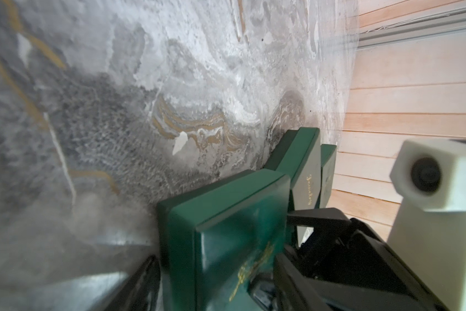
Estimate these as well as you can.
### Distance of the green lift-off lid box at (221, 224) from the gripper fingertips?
2.8 centimetres

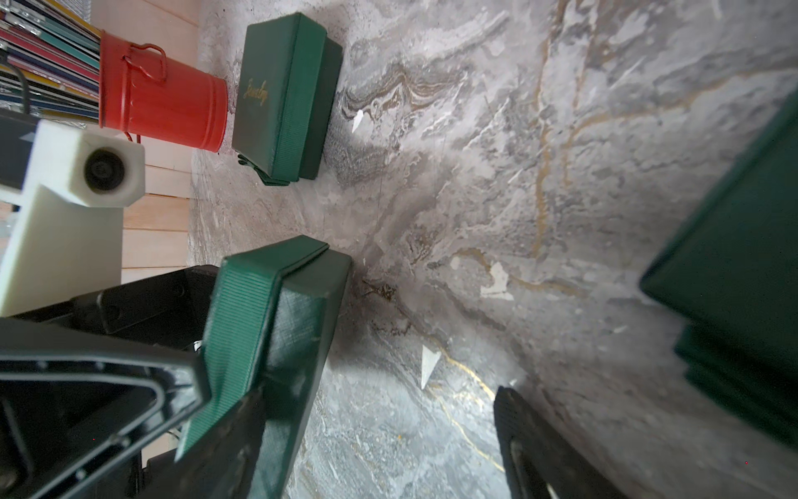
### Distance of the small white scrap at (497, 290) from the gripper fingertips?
5.7 centimetres

